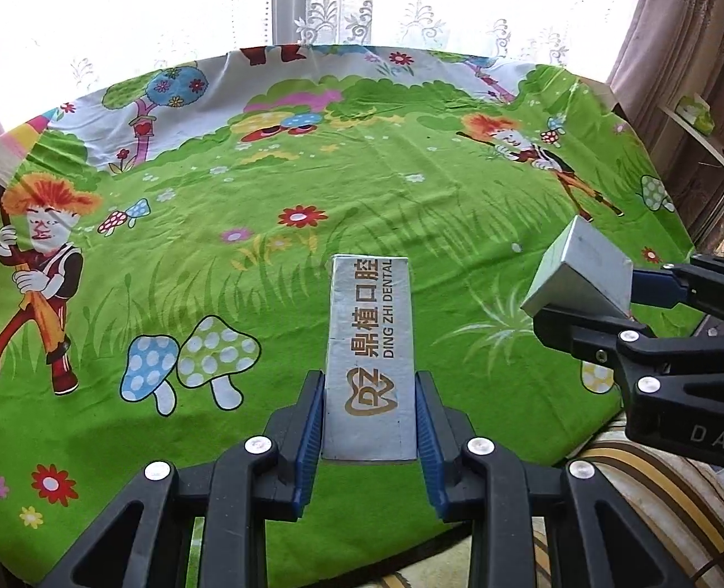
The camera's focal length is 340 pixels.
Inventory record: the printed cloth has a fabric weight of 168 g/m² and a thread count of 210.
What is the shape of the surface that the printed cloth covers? The surface appears to be round.
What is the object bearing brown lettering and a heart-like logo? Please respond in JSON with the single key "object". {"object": "box"}
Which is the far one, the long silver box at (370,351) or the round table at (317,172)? My answer is the round table.
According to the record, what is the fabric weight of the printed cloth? 168 g/m²
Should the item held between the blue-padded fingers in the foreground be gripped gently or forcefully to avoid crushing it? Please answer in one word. Gently
